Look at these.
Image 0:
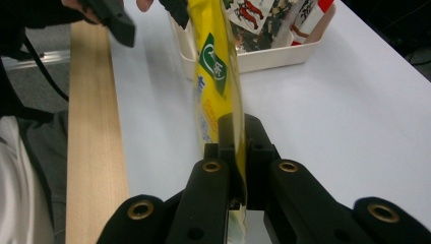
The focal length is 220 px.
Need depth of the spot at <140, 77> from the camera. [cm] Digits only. 34.1
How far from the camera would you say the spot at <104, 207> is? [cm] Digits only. 25.9
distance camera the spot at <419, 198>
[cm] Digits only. 26.5
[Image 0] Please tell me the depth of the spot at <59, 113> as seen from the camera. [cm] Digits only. 36.6
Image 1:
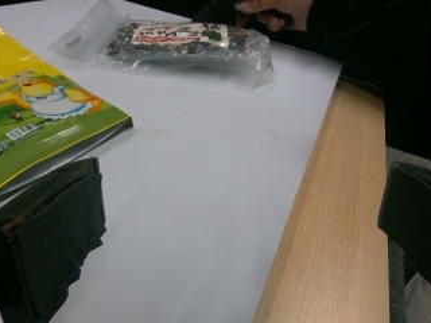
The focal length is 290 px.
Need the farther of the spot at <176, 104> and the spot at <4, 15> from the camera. spot at <4, 15>
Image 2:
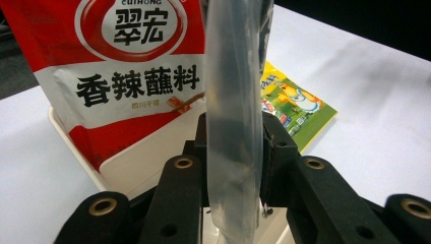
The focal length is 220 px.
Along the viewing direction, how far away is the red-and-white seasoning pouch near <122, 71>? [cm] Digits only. 18.9
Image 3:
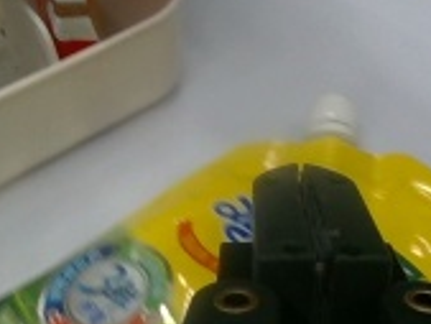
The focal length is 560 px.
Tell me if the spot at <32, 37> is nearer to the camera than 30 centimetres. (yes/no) Yes
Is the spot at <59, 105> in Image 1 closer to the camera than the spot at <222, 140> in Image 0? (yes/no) No
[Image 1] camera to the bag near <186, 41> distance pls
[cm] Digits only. 36.6
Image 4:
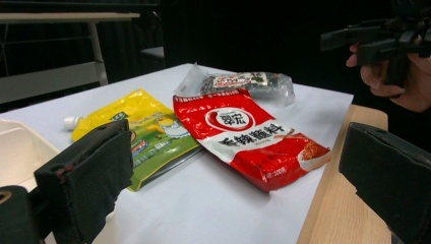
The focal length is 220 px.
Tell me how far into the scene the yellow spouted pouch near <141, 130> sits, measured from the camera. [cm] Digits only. 29.9
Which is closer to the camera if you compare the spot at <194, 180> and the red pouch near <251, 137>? spot at <194, 180>
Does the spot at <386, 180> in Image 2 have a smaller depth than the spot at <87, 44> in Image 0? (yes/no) Yes
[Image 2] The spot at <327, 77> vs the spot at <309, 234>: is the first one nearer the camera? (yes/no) No
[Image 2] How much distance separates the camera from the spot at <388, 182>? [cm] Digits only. 27.2
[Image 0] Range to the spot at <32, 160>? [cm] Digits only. 29.2
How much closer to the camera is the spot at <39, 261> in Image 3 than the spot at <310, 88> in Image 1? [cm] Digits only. 16.5
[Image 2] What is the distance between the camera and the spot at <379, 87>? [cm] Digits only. 41.3
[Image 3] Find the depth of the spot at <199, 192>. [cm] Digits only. 20.5
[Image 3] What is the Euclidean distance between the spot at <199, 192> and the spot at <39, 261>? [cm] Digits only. 6.5
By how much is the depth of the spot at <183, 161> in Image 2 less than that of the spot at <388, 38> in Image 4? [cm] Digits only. 21.2
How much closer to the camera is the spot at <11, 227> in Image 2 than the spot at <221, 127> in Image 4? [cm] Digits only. 12.4
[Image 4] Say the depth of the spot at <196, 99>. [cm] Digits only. 37.1
